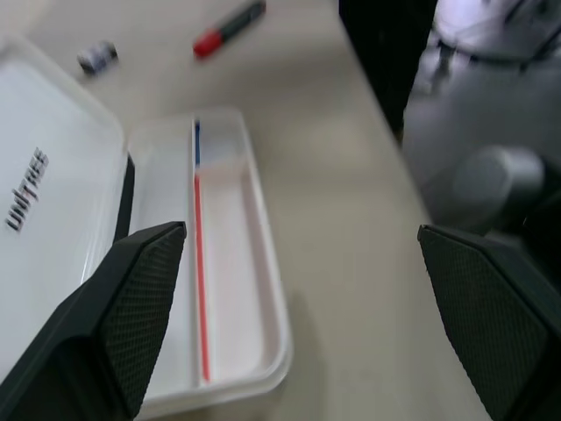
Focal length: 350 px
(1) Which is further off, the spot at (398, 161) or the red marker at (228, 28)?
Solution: That's the red marker at (228, 28).
